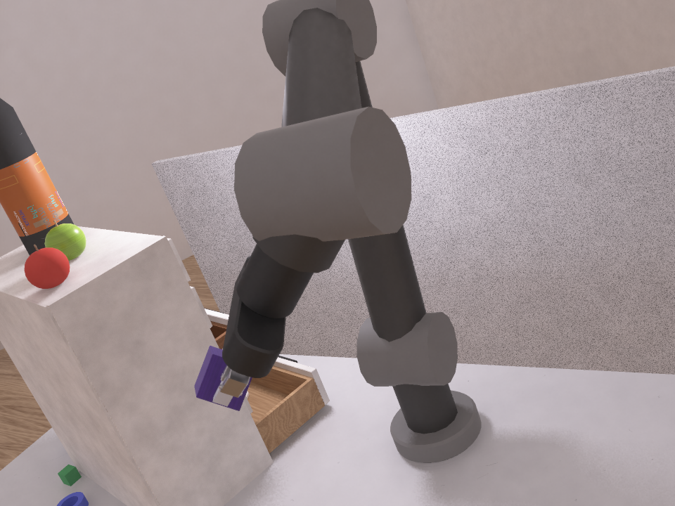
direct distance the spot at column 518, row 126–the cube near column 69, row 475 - 1.04 m.
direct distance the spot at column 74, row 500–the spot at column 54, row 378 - 0.29 m.
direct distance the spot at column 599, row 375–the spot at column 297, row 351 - 0.97 m.
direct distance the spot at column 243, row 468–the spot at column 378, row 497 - 0.25 m.
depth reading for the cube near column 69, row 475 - 1.43 m.
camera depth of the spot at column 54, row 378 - 1.21 m.
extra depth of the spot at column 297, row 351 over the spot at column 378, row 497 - 0.89 m.
